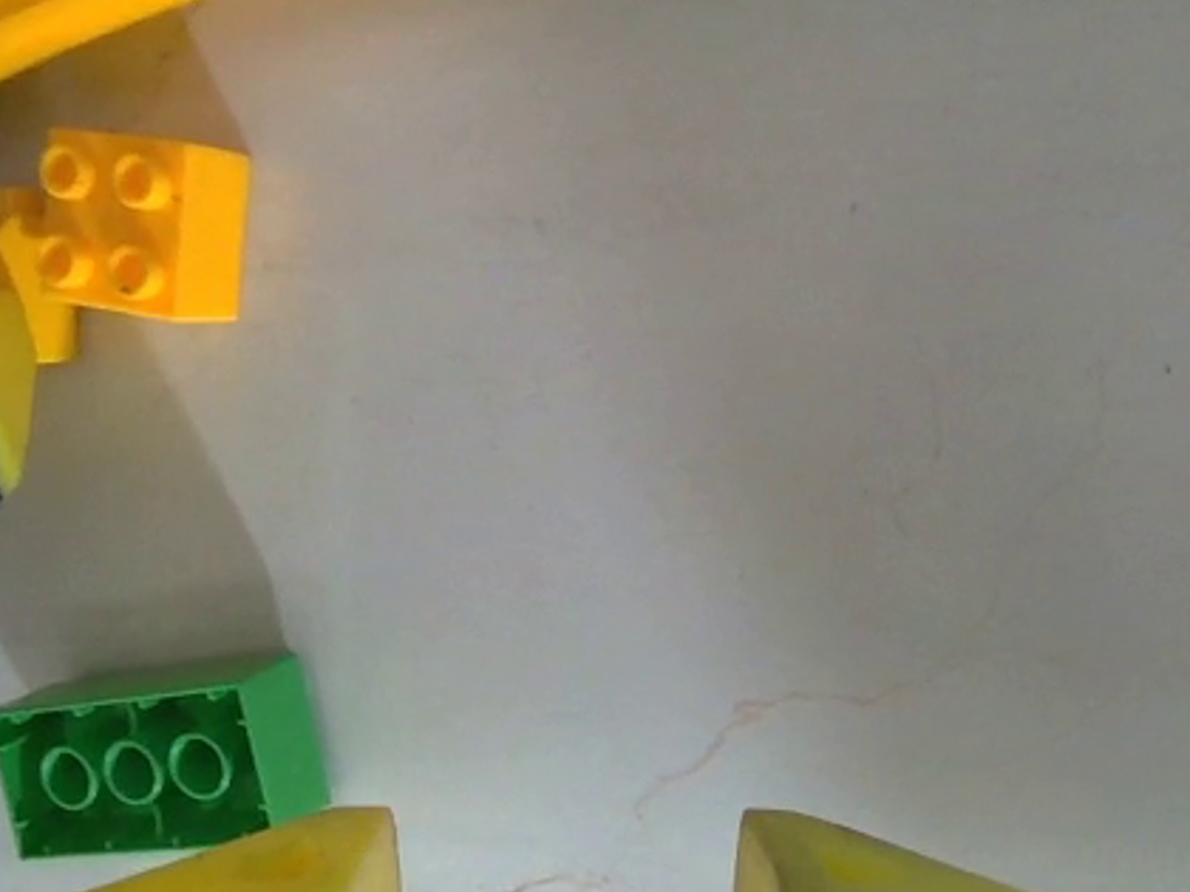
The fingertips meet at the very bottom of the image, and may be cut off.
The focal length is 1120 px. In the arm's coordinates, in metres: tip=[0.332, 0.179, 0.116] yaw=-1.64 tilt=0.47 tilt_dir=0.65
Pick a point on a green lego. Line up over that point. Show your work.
Green lego: at (157, 757)
Spot straight below the gripper: (754, 594)
Error right in the picture ≈ -0.109 m
Error up in the picture ≈ -0.037 m
Picture right, in the arm's axes = (cos(yaw), sin(yaw)) = (cos(-1.64), sin(-1.64)) = (-0.069, -0.998)
Picture up, in the arm's axes = (-sin(yaw), cos(yaw)) = (0.998, -0.069)
Move = error right × picture right + error up × picture up = -0.109 × (-0.069, -0.998) + (-0.037) × (0.998, -0.069) = (-0.029, 0.111) m
Goal = tip + move = (0.332, 0.179) + (-0.029, 0.111) = (0.303, 0.290) m
Distance to move = √((-0.029)² + 0.111²) = 0.115 m
Lined up already (within 0.02 m)? 0.115 ≥ 0.02, so no
